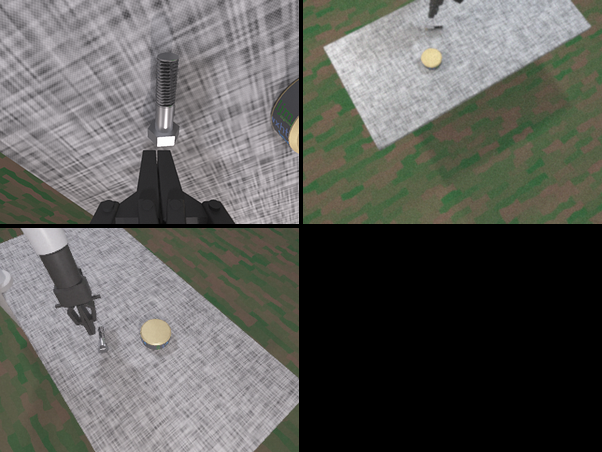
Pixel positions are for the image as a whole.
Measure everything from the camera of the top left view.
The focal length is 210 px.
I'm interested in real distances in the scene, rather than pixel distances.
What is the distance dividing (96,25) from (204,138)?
148 mm

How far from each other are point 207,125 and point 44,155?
0.16 m

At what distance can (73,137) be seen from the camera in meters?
0.19

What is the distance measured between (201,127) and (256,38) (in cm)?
9.2

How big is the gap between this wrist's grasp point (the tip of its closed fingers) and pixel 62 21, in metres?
0.11

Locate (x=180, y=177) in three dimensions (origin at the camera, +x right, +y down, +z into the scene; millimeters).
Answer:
(38, 79, 249)

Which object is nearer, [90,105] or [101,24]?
[101,24]

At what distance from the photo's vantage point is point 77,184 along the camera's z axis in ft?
0.77

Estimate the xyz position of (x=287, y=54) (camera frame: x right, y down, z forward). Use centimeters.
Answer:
(11.2, -4.7, 16.7)

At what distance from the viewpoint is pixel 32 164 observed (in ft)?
0.69

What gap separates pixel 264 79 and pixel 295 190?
21.7cm

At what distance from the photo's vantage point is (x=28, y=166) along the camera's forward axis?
21.0 centimetres

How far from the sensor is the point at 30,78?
0.15 meters

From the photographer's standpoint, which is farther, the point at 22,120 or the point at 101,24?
the point at 22,120

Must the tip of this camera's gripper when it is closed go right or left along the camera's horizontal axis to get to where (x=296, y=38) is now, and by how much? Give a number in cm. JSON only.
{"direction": "right", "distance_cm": 11.0}

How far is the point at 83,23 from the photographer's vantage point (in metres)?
0.14

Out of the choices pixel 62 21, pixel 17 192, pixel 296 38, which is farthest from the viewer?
pixel 17 192

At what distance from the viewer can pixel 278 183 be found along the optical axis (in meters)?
0.28

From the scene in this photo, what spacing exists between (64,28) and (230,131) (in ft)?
0.58

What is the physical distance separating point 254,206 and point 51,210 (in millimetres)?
1469

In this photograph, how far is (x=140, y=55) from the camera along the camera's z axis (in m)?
0.15

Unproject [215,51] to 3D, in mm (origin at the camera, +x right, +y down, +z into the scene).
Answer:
(51, -47, 159)

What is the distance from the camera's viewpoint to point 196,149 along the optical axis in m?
0.22

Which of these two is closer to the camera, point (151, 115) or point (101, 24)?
point (101, 24)

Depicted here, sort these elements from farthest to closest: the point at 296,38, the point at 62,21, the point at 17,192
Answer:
the point at 17,192 → the point at 296,38 → the point at 62,21

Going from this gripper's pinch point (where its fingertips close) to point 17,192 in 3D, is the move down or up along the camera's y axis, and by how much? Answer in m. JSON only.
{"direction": "down", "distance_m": 0.463}

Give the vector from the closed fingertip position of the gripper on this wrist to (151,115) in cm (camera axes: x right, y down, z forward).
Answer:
(-0.3, -3.0, 6.4)
